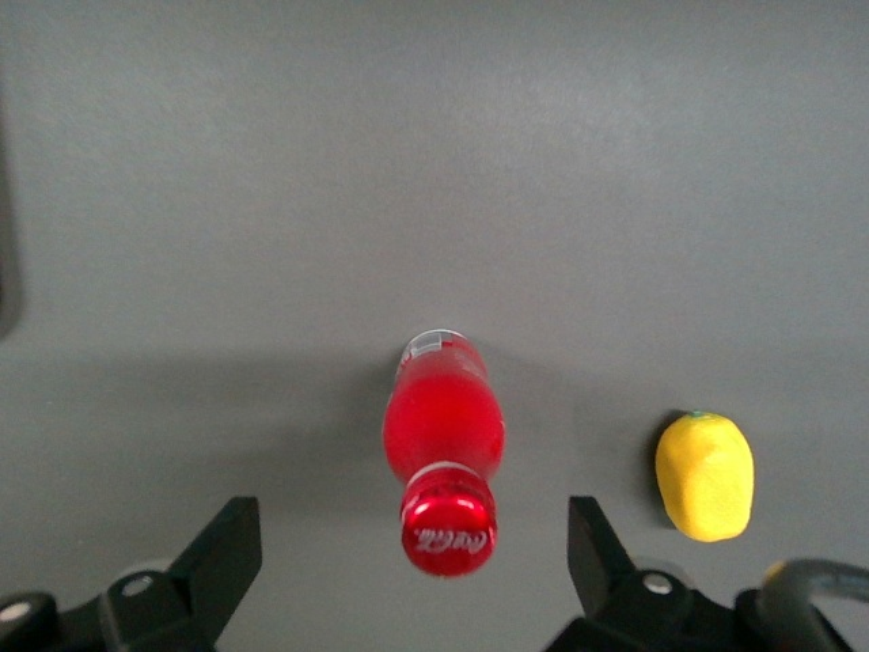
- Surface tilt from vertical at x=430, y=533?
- About 87°.
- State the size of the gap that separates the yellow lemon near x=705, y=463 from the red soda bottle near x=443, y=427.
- About 0.13 meters.
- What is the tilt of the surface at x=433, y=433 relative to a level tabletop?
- About 72°.
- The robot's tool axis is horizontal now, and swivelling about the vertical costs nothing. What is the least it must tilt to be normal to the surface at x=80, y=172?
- About 90°.
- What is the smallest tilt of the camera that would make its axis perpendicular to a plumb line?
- About 80°.
